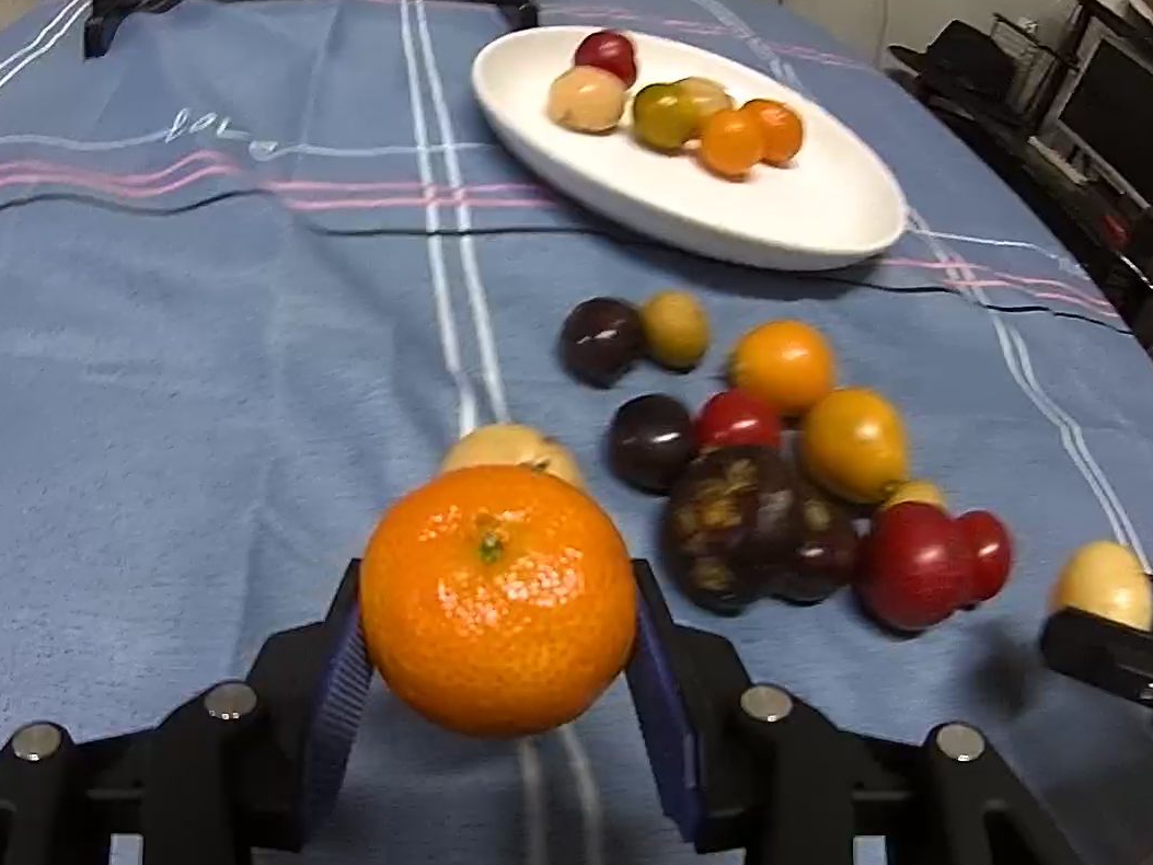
Question: how far away is the small orange at (x=498, y=589) from the camera in this shot
Answer: 9.5 centimetres

Question: How wide does the small orange at (x=498, y=589) measure?
Answer: 4.4 centimetres

Question: Okay, the red fruit at (x=919, y=569) versus the white plate at (x=827, y=209): which one's closer to the camera?
Answer: the red fruit

